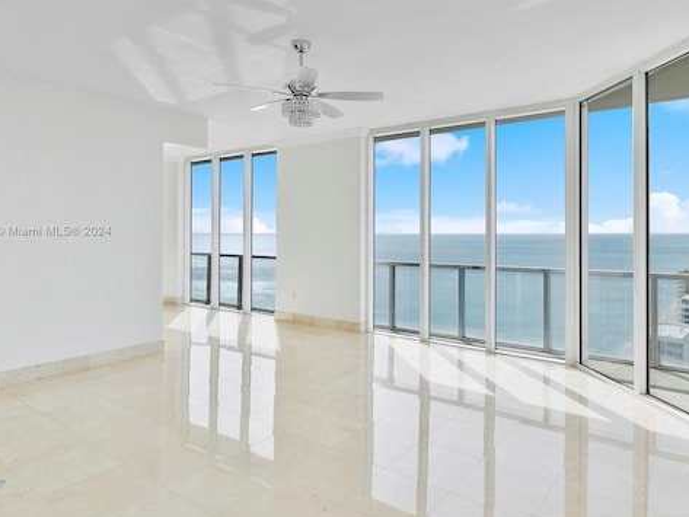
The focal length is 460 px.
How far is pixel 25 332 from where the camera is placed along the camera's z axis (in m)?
4.75

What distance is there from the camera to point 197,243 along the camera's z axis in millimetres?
8831

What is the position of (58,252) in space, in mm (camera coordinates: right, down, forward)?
(-2812, -75, 4950)

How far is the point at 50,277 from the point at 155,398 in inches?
70.6

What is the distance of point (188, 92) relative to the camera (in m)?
4.88

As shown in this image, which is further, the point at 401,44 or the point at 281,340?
the point at 281,340

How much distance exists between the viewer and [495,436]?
3.19 meters

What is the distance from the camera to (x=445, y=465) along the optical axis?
2843 millimetres

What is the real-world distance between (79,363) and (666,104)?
5.99 metres

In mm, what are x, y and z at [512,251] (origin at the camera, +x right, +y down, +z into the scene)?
(1993, -90, 5324)

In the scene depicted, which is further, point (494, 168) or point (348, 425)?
point (494, 168)

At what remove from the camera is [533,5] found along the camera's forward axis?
275 centimetres

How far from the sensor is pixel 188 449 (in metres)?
3.18

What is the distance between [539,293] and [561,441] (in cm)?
243

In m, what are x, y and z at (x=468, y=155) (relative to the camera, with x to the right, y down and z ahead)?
(1.57, -1.30, 5.64)

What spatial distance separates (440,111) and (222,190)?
4.57 metres

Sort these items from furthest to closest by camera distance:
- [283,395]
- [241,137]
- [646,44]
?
[241,137] > [283,395] > [646,44]

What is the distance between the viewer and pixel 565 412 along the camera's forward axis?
3.54 meters

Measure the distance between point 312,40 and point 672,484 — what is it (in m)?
3.65

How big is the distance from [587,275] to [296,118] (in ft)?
10.9

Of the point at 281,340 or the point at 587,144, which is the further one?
the point at 281,340

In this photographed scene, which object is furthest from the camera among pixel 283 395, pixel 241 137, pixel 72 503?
pixel 241 137

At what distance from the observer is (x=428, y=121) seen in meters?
5.85
